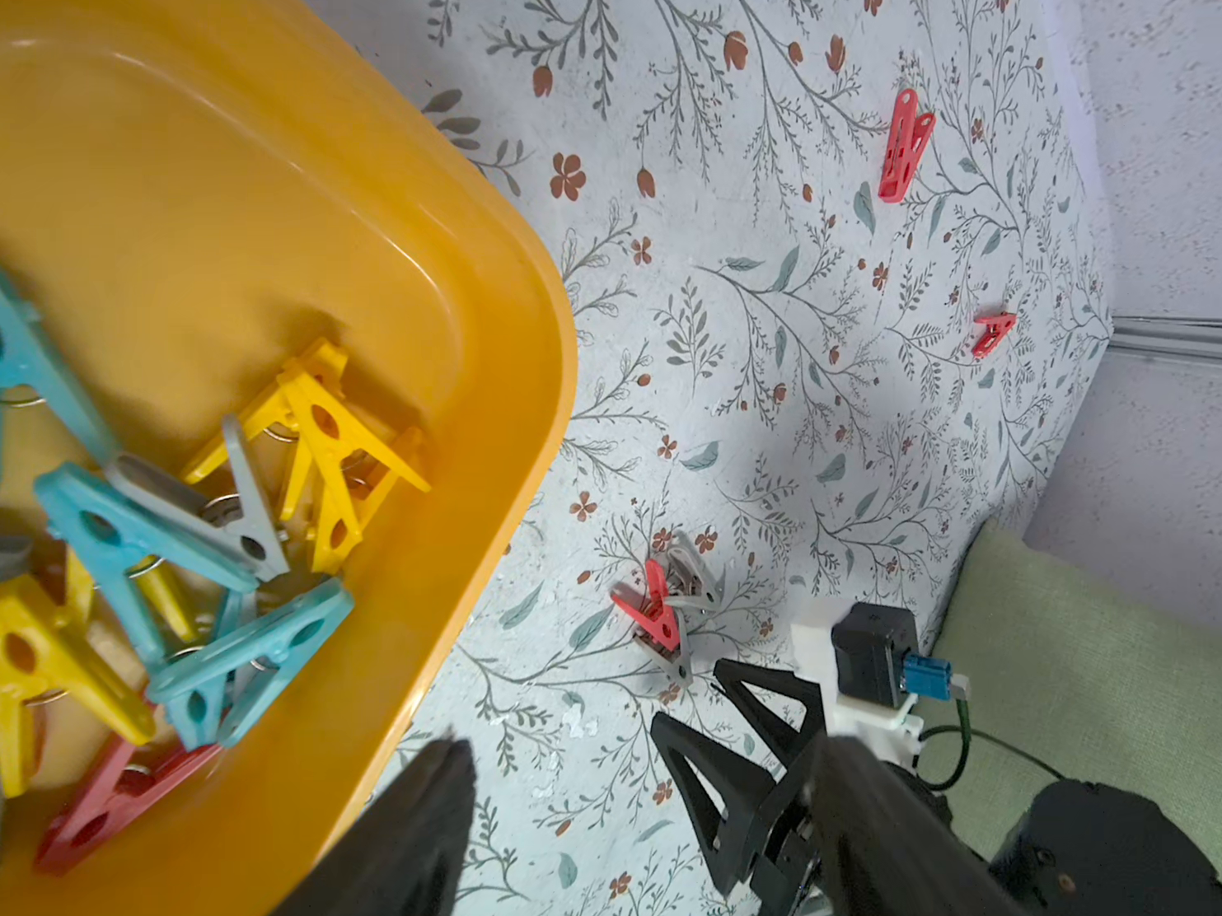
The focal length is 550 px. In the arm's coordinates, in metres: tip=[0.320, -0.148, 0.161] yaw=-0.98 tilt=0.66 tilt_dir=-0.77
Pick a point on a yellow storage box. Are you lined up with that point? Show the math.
Yellow storage box: at (496, 306)
Spot straight below the gripper: (442, 515)
Offset right in the image ≈ 0.030 m
Offset up in the image ≈ 0.062 m
Image right, in the arm's axes = (cos(yaw), sin(yaw)) = (cos(-0.98), sin(-0.98)) = (0.557, -0.830)
Image up, in the arm's axes = (-sin(yaw), cos(yaw)) = (0.830, 0.557)
Move = offset right × image right + offset up × image up = 0.030 × (0.557, -0.830) + 0.062 × (0.830, 0.557) = (0.068, 0.010) m
Goal = tip + move = (0.320, -0.148) + (0.068, 0.010) = (0.388, -0.138) m
Length of the move = √(0.068² + 0.010²) = 0.069 m
Lined up (within 0.02 m)? 0.069 ≥ 0.02, so no
